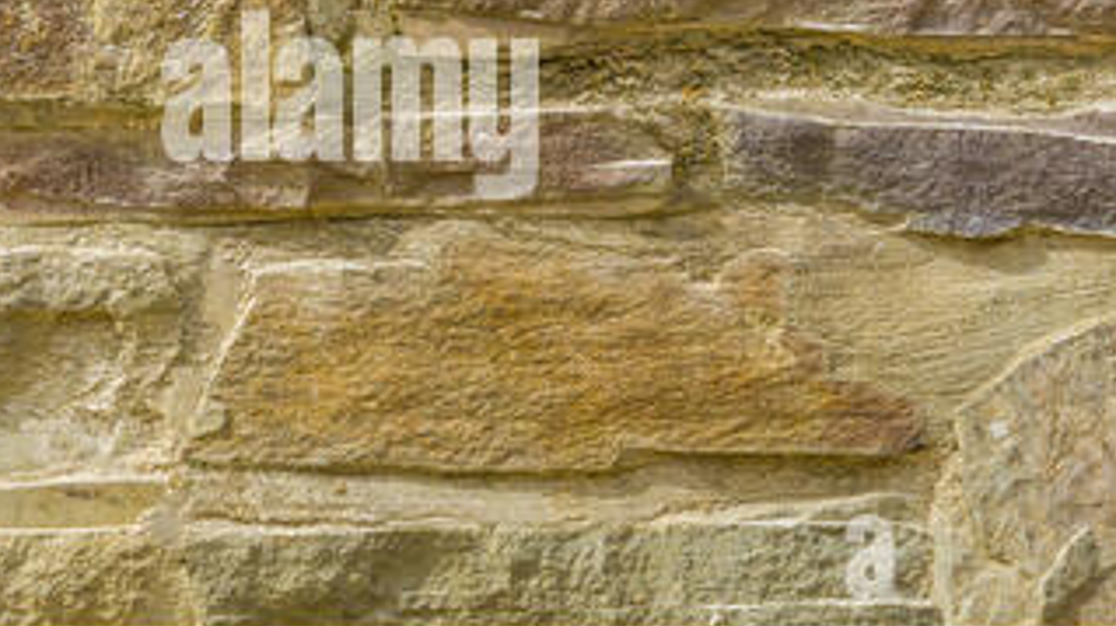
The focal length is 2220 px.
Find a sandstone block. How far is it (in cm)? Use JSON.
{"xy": [554, 575], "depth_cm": 95.1}
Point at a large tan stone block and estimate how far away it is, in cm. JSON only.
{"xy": [526, 365], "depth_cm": 95.0}
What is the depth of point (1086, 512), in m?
0.92
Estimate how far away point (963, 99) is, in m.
0.94
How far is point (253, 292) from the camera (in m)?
0.96
